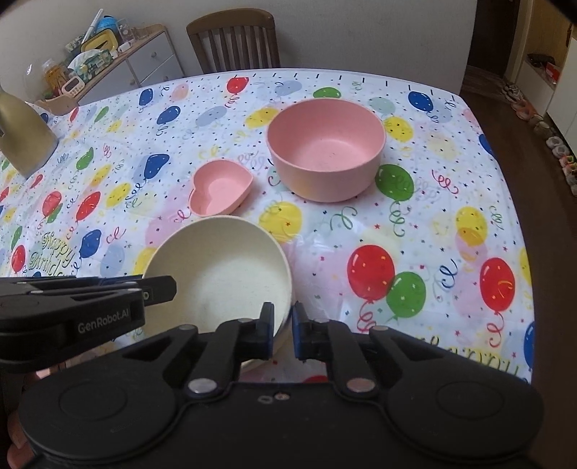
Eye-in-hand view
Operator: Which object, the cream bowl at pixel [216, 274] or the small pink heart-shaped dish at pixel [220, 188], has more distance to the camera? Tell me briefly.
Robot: The small pink heart-shaped dish is farther.
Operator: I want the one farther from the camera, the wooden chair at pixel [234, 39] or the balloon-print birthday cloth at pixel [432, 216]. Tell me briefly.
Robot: The wooden chair is the more distant one.
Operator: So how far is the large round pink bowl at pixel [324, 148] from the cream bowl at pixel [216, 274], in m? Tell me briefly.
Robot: It comes to 0.181 metres.
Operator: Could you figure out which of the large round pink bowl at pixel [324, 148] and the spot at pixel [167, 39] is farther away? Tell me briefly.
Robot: I think the spot at pixel [167, 39].
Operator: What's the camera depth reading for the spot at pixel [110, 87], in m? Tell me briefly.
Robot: Maybe 0.676 metres.
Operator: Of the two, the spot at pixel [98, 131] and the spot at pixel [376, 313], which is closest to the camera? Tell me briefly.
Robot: The spot at pixel [376, 313] is closer to the camera.
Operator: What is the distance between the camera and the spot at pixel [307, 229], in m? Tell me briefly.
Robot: The camera is 0.241 metres from the spot at pixel [307, 229].
